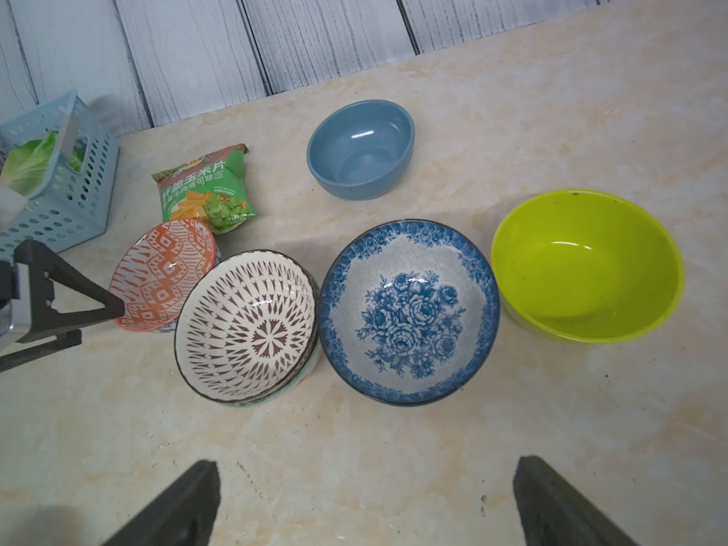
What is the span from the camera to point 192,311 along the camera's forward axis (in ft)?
0.78

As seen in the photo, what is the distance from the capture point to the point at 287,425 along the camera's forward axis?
25.2 cm

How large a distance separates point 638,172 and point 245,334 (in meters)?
0.37

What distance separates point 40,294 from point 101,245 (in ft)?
0.81

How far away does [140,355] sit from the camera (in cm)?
31.9

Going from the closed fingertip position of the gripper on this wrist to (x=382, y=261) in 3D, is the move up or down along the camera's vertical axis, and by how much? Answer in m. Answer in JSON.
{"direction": "up", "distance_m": 0.062}

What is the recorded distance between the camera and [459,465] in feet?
0.69

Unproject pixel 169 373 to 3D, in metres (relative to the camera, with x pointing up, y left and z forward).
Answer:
(-0.095, 0.194, 0.301)

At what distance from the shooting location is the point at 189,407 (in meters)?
0.28

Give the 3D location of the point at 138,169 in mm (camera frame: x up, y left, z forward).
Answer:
(146, 344, 470)

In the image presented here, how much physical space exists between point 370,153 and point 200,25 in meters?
0.30

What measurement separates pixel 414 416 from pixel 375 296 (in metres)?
0.09

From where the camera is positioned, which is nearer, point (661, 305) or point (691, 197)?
point (661, 305)

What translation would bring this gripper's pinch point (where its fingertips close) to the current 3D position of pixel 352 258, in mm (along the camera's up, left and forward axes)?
(64, 8, 131)

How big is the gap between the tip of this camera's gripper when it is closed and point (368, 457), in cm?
15.4

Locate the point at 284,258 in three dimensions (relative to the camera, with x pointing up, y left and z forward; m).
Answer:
(0.010, 0.062, 0.240)

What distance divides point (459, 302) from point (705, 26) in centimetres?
40.8

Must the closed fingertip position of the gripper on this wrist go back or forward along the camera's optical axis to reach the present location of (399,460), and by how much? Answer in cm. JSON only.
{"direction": "forward", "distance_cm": 12.8}

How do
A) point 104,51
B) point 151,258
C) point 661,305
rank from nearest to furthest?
point 661,305
point 151,258
point 104,51

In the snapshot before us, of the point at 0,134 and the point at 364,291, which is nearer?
the point at 364,291

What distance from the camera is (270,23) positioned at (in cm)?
42.0

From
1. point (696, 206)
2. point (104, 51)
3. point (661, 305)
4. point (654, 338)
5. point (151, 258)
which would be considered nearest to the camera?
point (661, 305)

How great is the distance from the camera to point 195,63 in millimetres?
456

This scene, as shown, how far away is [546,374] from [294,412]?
0.20 m

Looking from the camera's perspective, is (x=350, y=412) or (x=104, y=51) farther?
(x=104, y=51)

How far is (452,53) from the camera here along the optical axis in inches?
16.20

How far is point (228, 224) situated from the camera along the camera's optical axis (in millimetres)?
345
